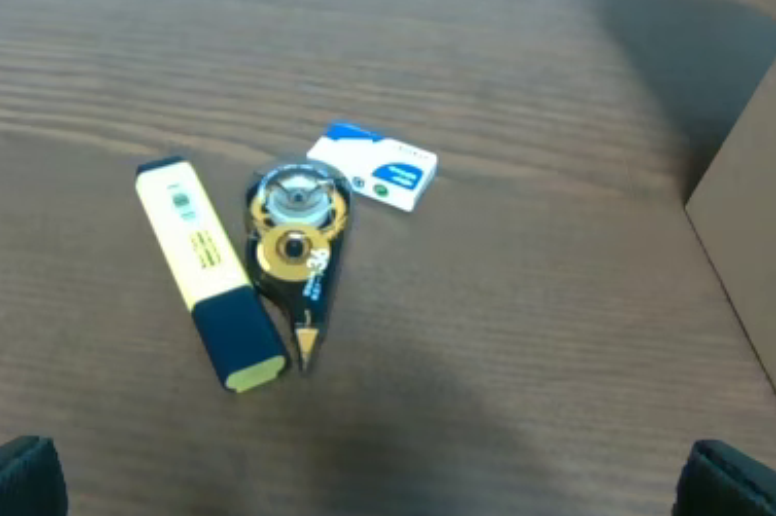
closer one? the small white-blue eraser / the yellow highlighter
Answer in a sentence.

The nearer one is the yellow highlighter.

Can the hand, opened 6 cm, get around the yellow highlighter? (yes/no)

yes

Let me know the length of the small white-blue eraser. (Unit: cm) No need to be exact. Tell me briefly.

Probably 5 cm.

